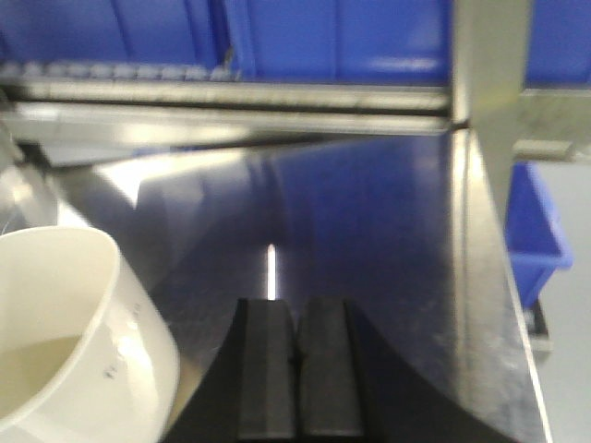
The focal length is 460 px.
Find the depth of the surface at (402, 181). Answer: Approximately 438 mm.
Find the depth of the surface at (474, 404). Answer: Approximately 274 mm.
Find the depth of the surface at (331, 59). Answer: Approximately 522 mm.
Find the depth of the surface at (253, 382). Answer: Approximately 83 mm.
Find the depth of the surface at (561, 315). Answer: Approximately 1047 mm.
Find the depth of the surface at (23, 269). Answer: Approximately 314 mm.
